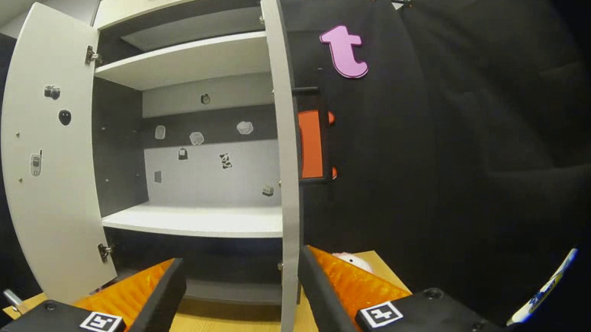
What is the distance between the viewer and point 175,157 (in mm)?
769

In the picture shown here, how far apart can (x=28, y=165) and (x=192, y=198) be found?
0.57m

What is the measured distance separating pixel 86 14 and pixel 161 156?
1.63m

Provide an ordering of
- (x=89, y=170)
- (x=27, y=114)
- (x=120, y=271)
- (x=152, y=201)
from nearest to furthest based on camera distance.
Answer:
(x=27, y=114), (x=89, y=170), (x=120, y=271), (x=152, y=201)

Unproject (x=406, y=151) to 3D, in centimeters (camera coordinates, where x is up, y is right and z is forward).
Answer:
(6.2, 47.6, 95.9)

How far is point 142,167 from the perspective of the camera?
0.73m

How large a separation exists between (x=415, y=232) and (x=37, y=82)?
4.567 ft

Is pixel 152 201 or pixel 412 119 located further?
pixel 412 119

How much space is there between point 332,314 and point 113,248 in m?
0.71

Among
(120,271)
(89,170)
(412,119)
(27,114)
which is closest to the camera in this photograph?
(27,114)

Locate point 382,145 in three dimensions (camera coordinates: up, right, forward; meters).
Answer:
(0.091, 0.365, 0.962)

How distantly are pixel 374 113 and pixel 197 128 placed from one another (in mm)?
694

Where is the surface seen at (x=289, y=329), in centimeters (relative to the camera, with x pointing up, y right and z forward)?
(-24.2, 1.0, 25.3)

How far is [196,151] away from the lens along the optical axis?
0.77 metres

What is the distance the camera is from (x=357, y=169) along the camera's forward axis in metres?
0.97

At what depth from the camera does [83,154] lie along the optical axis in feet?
1.37

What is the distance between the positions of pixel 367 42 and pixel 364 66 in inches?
5.55

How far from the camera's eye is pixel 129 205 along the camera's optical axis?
2.094ft

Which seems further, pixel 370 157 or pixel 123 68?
pixel 370 157

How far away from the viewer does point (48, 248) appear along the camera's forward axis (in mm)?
274

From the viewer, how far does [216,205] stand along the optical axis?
73.0 cm

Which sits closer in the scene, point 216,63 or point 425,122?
point 216,63

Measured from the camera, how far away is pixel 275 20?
0.20 m
